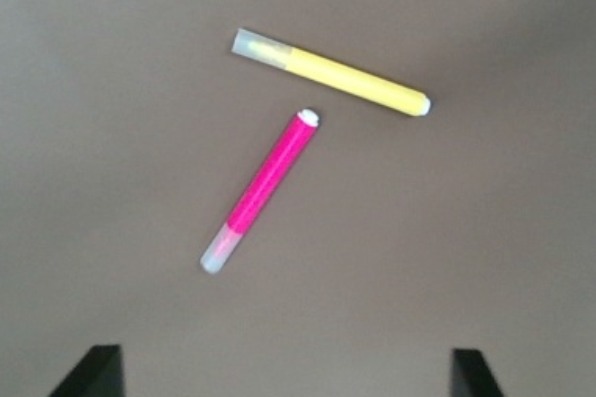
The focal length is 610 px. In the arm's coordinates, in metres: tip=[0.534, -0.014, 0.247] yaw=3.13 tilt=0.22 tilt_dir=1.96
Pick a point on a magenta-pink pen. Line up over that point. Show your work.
Magenta-pink pen: pixel (302, 125)
Where the gripper would land: (278, 119)
Error right in the picture ≈ 0.015 m
Error up in the picture ≈ -0.003 m
Picture right, in the arm's axes = (cos(yaw), sin(yaw)) = (cos(3.13), sin(3.13)) = (-1.000, 0.012)
Picture up, in the arm's axes = (-sin(yaw), cos(yaw)) = (-0.012, -1.000)
Move = error right × picture right + error up × picture up = 0.015 × (-1.000, 0.012) + (-0.003) × (-0.012, -1.000) = (-0.015, 0.003) m
Target = tip + move = (0.534, -0.014) + (-0.015, 0.003) = (0.519, -0.011) m
Length of the move = √((-0.015)² + 0.003²) = 0.015 m
Lined up to begin with (within 0.02 m)? 0.015 < 0.02, so yes
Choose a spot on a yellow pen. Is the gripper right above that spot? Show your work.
Yellow pen: pixel (251, 44)
Where the gripper would land: (278, 119)
Error right in the picture ≈ -0.016 m
Error up in the picture ≈ 0.052 m
Picture right, in the arm's axes = (cos(yaw), sin(yaw)) = (cos(3.13), sin(3.13)) = (-1.000, 0.012)
Picture up, in the arm's axes = (-sin(yaw), cos(yaw)) = (-0.012, -1.000)
Move = error right × picture right + error up × picture up = -0.016 × (-1.000, 0.012) + 0.052 × (-0.012, -1.000) = (0.015, -0.052) m
Target = tip + move = (0.534, -0.014) + (0.015, -0.052) = (0.549, -0.066) m
Length of the move = √(0.015² + (-0.052)²) = 0.054 m
Lined up (within 0.02 m)? 0.054 ≥ 0.02, so no
